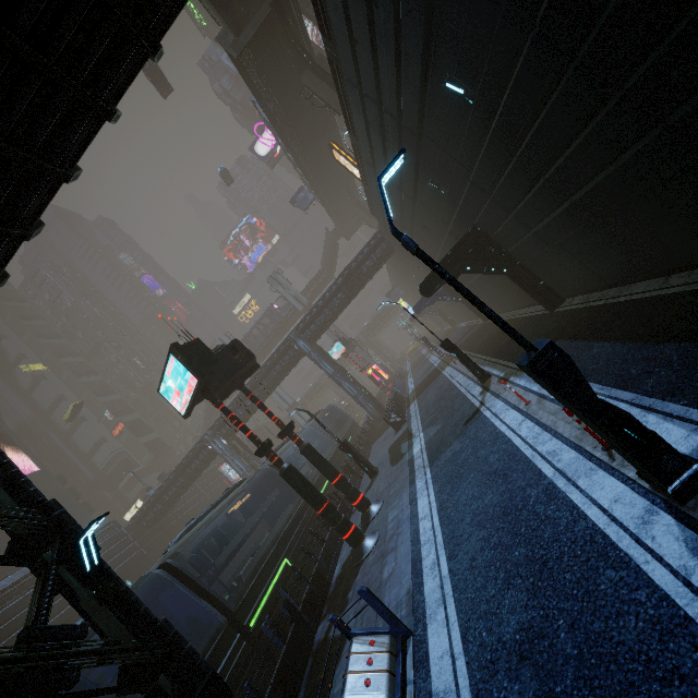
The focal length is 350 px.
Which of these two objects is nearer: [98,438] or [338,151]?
[338,151]

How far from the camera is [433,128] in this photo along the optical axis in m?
11.6

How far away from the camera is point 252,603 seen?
36.5 feet

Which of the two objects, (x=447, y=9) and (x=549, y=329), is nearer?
(x=447, y=9)

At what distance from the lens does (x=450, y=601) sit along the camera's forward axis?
643 cm

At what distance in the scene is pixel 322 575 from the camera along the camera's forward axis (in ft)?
40.0

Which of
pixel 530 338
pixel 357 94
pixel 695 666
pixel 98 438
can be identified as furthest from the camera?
pixel 98 438

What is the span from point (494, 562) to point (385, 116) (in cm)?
1409

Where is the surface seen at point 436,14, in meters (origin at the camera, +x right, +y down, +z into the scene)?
(1.94, -7.40, 7.73)

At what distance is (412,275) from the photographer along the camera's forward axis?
40031 mm

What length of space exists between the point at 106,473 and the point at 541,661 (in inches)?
3275

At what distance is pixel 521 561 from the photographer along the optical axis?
5758mm

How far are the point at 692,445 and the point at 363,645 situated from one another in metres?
6.34

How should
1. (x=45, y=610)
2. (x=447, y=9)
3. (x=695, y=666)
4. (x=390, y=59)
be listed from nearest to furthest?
(x=695, y=666)
(x=45, y=610)
(x=447, y=9)
(x=390, y=59)

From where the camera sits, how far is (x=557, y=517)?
5828mm

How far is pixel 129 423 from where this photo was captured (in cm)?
7175

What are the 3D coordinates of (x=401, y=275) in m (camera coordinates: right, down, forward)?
(6.83, -9.50, 45.03)

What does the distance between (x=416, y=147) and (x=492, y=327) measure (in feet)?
44.6

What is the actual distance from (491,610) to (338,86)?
60.3 feet

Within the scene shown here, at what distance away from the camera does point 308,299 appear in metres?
59.6

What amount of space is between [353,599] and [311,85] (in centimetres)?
2916

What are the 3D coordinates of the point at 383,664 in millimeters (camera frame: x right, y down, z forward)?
(594, 5456, 6031)

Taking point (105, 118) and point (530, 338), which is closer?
point (105, 118)
